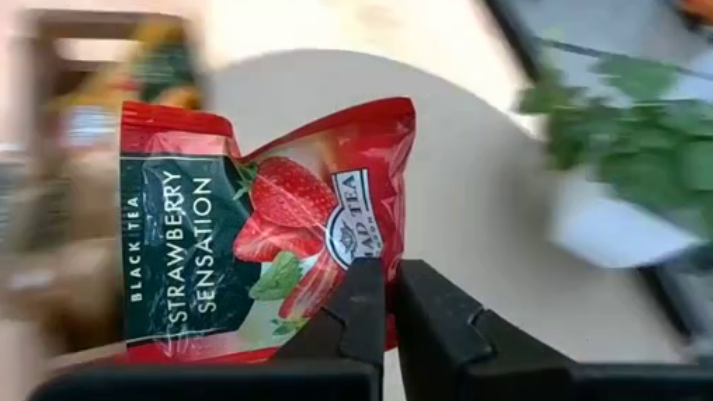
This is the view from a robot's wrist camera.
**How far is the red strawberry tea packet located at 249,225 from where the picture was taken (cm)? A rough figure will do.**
11 cm

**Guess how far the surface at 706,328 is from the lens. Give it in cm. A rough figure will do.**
34 cm

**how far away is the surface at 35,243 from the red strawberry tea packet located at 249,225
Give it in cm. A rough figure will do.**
8 cm

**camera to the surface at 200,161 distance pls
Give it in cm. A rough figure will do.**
11 cm

